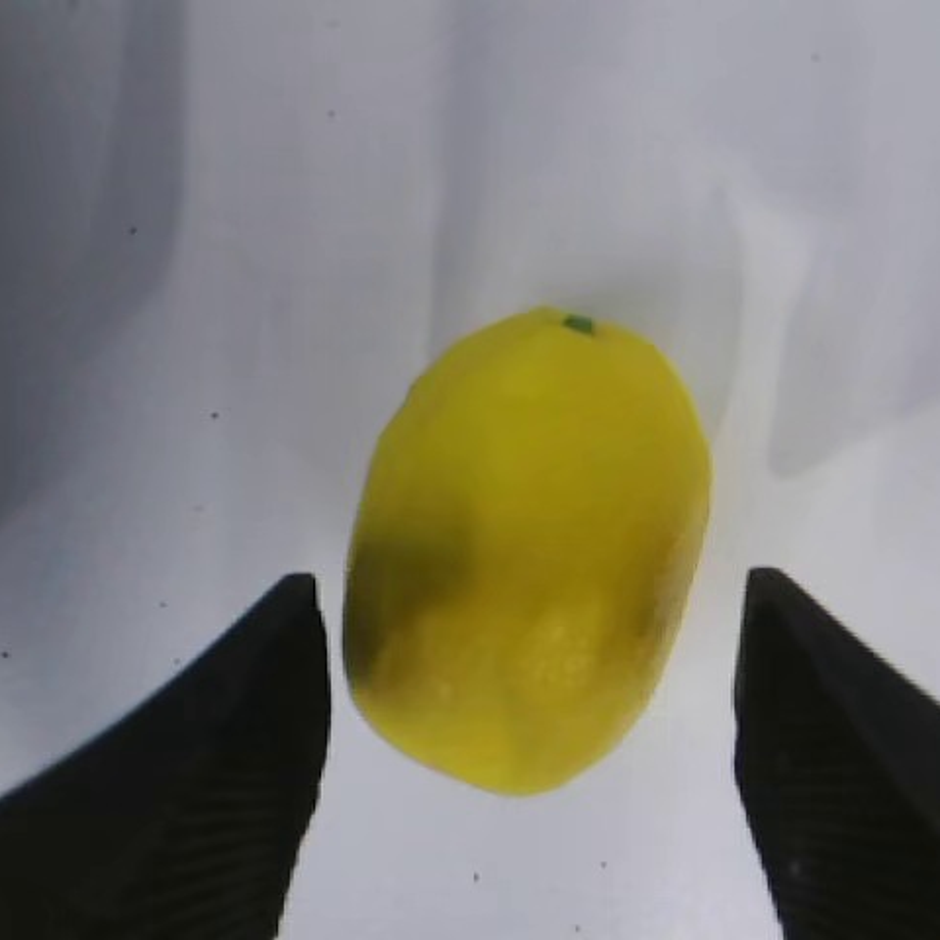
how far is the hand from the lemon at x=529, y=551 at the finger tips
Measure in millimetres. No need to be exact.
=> 11 millimetres
